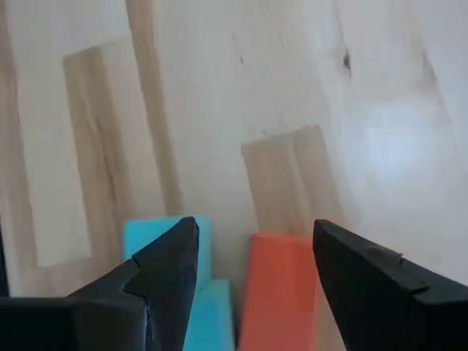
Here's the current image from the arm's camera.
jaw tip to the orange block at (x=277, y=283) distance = 30 millimeters.
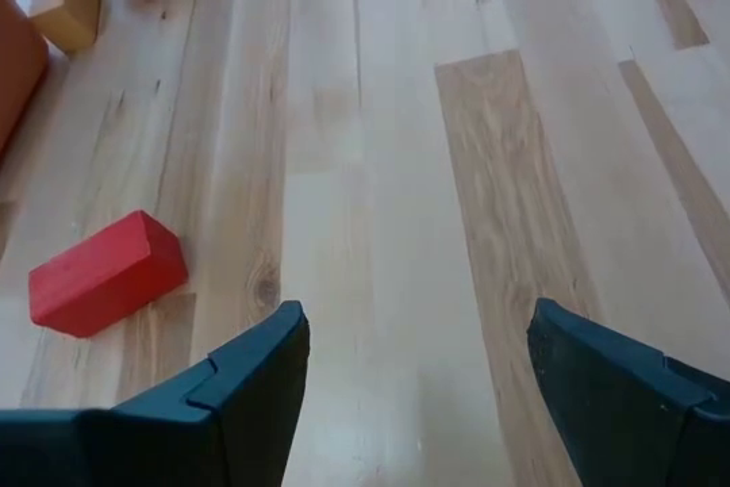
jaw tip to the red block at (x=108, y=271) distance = 157 millimeters.
